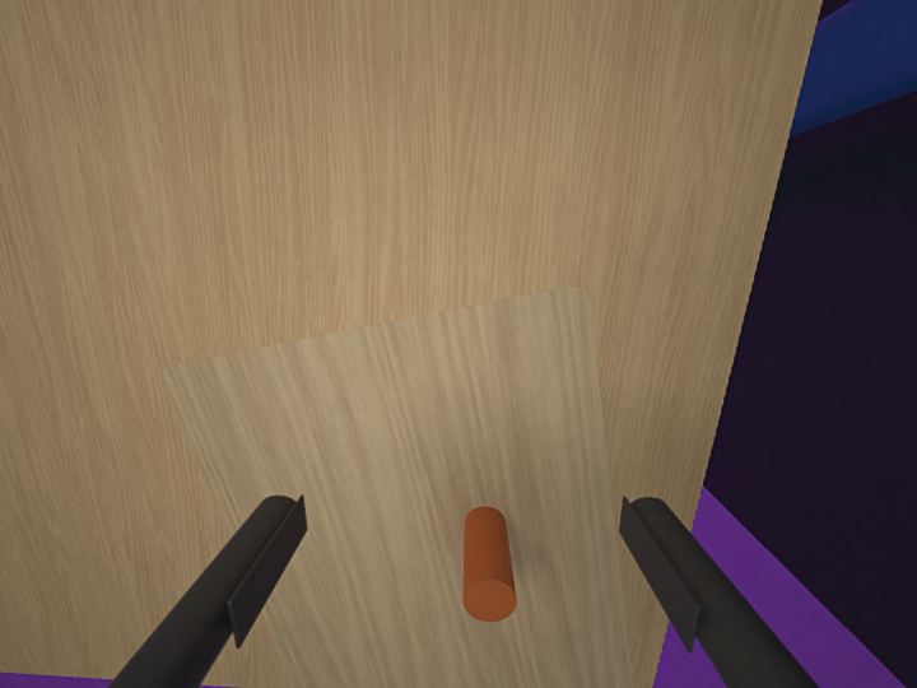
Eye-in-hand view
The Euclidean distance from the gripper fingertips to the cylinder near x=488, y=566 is 7 inches.
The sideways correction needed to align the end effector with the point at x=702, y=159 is 6 inches to the right.
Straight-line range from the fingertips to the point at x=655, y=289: 9 inches.
